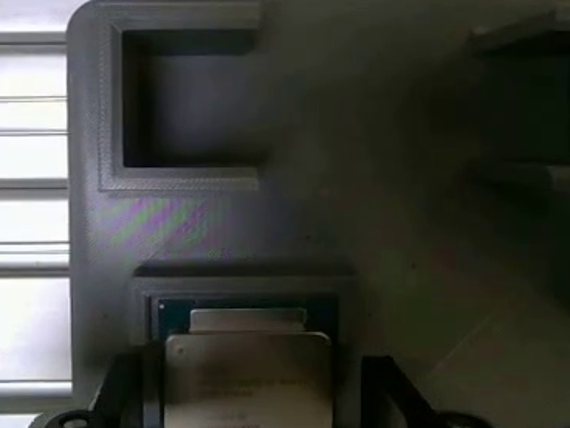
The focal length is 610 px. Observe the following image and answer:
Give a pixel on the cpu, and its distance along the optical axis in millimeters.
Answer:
[247,397], 152 millimeters

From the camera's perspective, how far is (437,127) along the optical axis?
167 millimetres

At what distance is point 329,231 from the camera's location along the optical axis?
166 mm

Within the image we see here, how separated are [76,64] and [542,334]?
0.146m

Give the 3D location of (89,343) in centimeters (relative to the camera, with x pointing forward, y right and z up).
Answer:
(16.0, -5.3, -3.5)

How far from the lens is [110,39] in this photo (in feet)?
0.381

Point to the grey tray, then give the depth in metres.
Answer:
[361,191], 0.166 metres

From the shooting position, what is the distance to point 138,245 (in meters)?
0.159

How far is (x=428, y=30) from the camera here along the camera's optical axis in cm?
16.3

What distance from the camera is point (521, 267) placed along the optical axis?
6.88 inches

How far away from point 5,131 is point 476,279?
0.441ft

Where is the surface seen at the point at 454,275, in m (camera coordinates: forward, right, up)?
(0.173, 0.045, -0.016)

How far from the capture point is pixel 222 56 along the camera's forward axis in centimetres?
15.8

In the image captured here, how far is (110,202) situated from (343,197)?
0.202ft

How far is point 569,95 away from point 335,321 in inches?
3.41

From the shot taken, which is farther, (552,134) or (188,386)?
(552,134)

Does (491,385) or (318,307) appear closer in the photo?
(318,307)

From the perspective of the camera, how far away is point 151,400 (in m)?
0.153
